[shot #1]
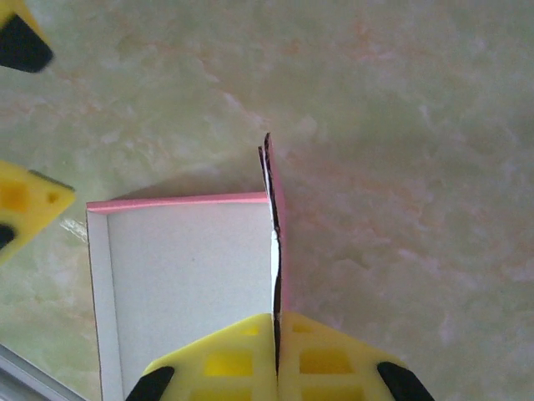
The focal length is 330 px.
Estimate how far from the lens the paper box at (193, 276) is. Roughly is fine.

About 10 in.

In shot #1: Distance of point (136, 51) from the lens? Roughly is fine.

About 9 in.

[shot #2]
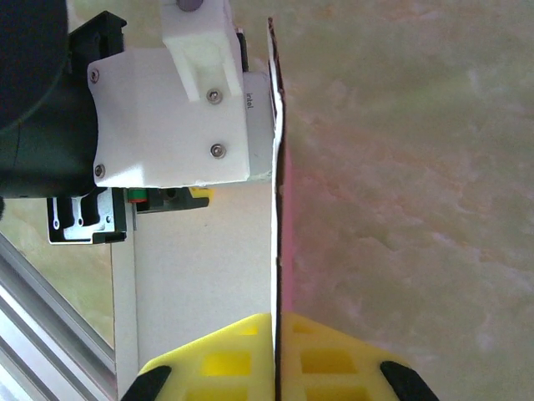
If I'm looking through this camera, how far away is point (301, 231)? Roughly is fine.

About 9 in.

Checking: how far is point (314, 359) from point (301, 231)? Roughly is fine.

About 7 in.

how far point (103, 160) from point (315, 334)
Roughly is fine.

About 4 in.

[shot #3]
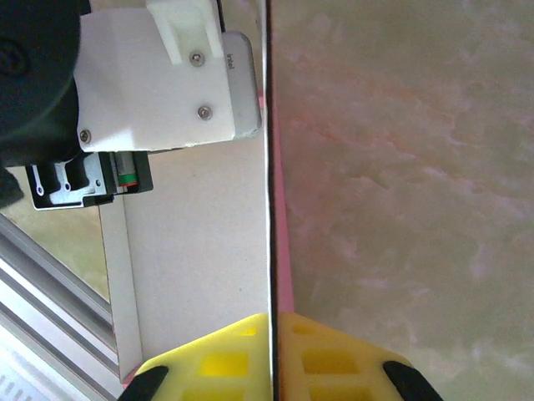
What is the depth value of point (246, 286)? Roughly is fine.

About 10 in.

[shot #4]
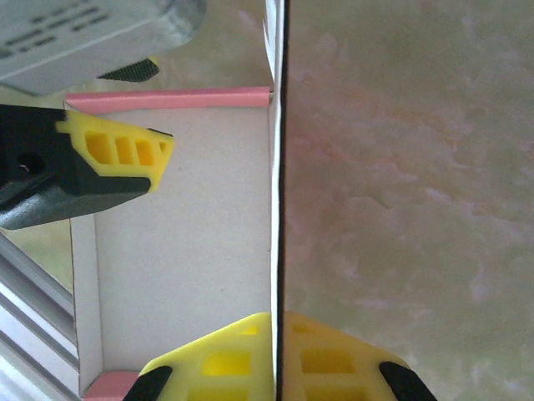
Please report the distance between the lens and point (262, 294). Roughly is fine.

About 9 in.

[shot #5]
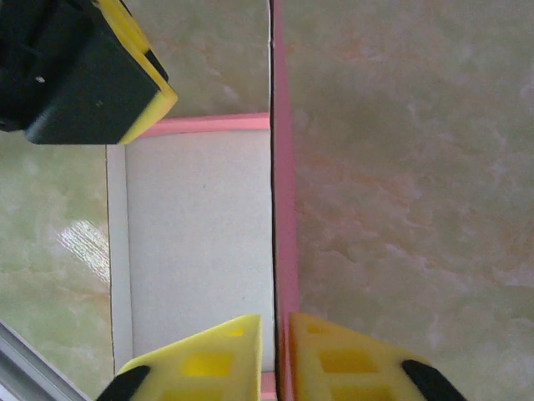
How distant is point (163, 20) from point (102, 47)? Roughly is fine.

About 7 in.

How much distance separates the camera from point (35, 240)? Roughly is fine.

About 10 in.

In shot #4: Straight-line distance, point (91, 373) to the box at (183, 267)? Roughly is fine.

About 4 in.

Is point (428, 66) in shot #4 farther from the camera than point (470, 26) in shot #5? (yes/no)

No.

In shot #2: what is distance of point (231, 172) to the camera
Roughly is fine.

About 5 in.

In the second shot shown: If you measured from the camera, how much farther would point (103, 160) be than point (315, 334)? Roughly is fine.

About 2 in.

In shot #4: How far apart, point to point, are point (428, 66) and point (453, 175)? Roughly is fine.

About 3 in.

